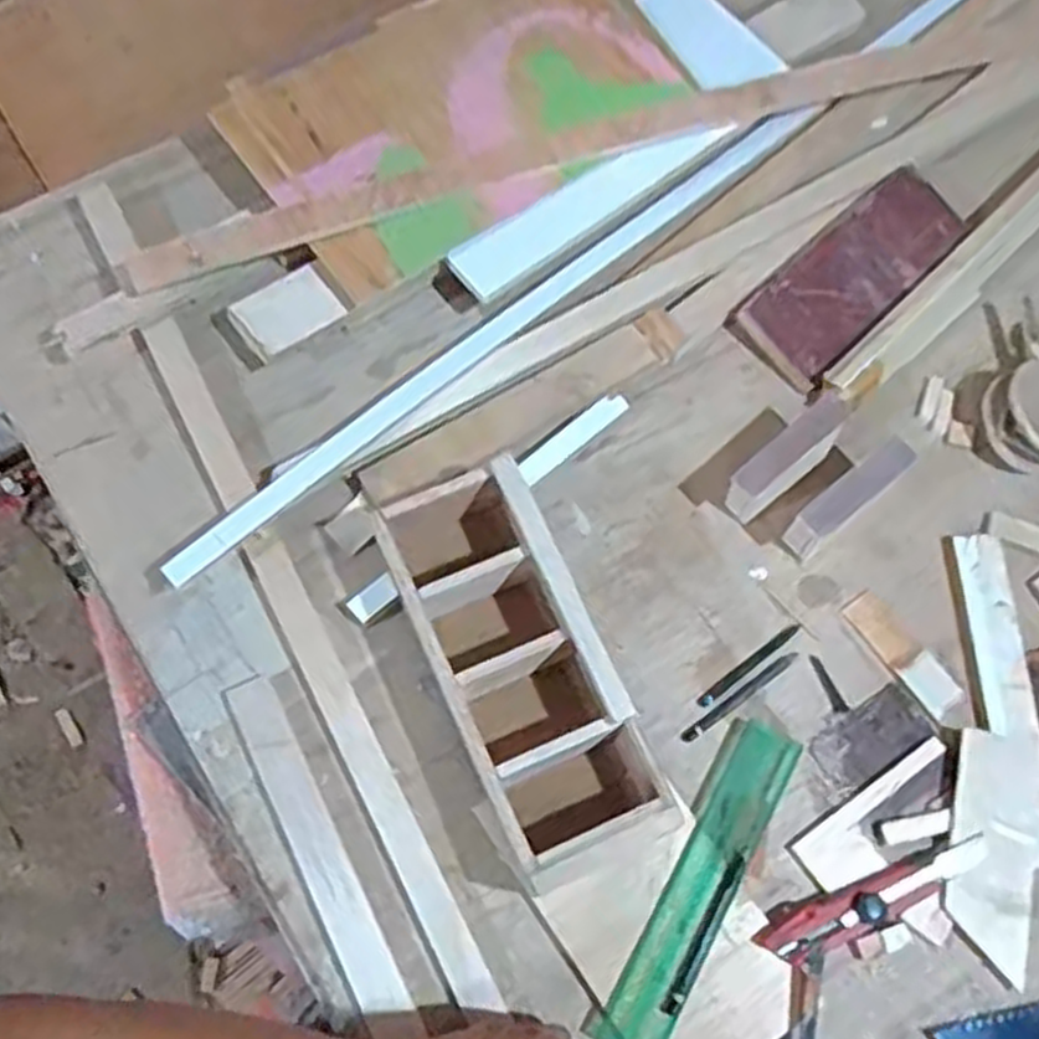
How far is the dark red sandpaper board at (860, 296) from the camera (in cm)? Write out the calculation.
Opposite edges: (934, 187), (765, 364)
True size parallel to the image plane ≈ 21.1 cm
Size in pixels = √((934 - 765)² + (364 - 187)²) = 245 px
Focal length ≈ 940 px
Distance = focal length · true size / size in pixels = 940 · 21.1 / 245 = 81.0 cm
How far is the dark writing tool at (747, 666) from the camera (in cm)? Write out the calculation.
Opposite edges: (698, 706), (798, 626)
True size parallel to the image plane ≈ 9.9 cm
Size in pixels = √((798 - 698)² + (706 - 626)²) = 128 px
Distance = focal length · true size / size in pixels = 940 · 9.9 / 128 = 72.7 cm
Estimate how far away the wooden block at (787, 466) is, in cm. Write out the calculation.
Opposite edges: (729, 512), (849, 402)
True size parallel to the image plane ≈ 12.8 cm
Size in pixels = √((849 - 729)² + (512 - 402)²) = 163 px
Distance = focal length · true size / size in pixels = 940 · 12.8 / 163 = 73.8 cm
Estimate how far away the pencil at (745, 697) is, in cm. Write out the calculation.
Opposite edges: (684, 743), (796, 652)
True size parallel to the image plane ≈ 11.0 cm
Size in pixels = √((796 - 684)² + (743 - 652)²) = 144 px
Distance = focal length · true size / size in pixels = 940 · 11.0 / 144 = 71.8 cm
